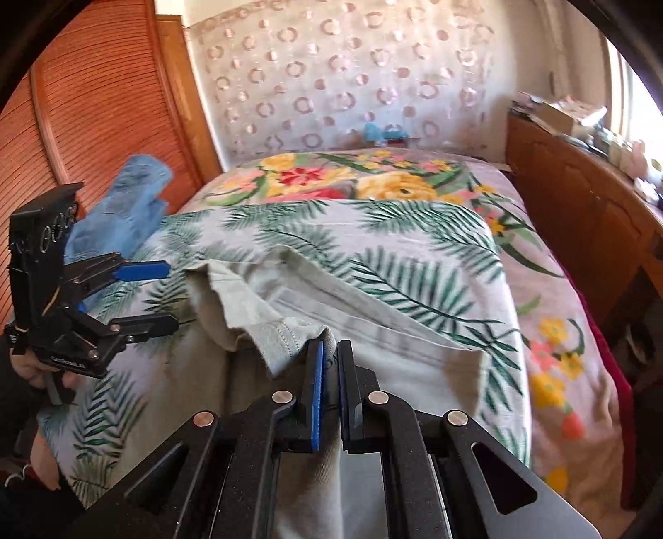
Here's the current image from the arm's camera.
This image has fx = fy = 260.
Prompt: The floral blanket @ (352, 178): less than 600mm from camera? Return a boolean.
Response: False

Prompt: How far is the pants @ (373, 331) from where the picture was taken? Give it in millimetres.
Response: 179mm

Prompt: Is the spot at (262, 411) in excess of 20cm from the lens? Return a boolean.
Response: False

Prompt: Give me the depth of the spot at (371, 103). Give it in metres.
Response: 1.59m

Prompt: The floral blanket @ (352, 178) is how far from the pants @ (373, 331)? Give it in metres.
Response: 0.93m

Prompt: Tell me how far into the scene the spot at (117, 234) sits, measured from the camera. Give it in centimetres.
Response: 30cm

